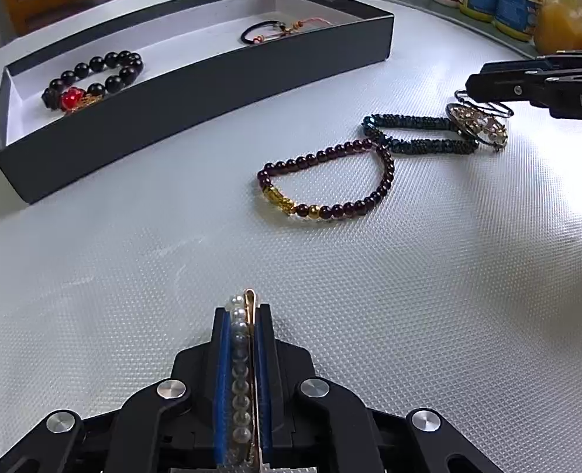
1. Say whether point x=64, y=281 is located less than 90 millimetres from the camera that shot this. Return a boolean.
False
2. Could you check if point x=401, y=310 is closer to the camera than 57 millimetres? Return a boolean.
False
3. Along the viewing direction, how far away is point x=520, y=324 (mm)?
Around 130 millimetres.
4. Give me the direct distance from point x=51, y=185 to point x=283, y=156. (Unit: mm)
Around 133 millimetres.
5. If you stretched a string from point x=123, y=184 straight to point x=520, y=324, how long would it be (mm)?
Around 205 millimetres.
